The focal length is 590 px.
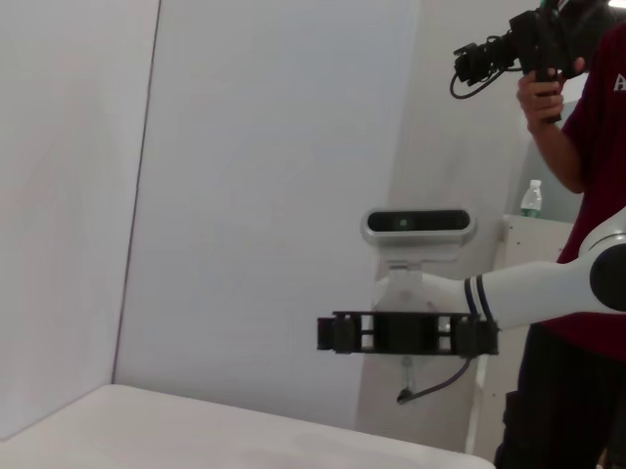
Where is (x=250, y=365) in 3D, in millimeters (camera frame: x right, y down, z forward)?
(-89, 206, 957)

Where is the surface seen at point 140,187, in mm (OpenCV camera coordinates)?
(-262, -80, 944)

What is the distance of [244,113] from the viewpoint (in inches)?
36.63

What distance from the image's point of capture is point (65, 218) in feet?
2.47

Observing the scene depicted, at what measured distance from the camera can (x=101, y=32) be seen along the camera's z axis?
766 millimetres

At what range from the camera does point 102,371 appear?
36.57 inches

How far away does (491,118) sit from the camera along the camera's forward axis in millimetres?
1934

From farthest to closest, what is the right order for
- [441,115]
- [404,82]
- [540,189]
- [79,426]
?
[540,189]
[441,115]
[404,82]
[79,426]

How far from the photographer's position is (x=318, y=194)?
938 mm

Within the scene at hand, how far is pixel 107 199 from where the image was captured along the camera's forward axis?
0.86 meters

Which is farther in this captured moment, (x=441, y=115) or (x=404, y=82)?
(x=441, y=115)

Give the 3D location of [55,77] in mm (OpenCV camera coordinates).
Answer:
(-286, -183, 684)

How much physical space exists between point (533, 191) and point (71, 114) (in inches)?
70.65

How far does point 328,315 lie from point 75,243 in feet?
1.29

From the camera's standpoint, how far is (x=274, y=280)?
37.38 inches

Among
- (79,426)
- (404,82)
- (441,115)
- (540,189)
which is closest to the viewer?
(79,426)

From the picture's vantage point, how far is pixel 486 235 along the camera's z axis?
1959 millimetres

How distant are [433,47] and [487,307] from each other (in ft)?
5.12

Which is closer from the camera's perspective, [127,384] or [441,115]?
[127,384]

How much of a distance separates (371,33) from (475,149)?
1.11 metres

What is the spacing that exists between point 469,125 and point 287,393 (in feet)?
4.22

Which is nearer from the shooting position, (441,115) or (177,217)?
(177,217)

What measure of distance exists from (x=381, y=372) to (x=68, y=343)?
20.66 inches
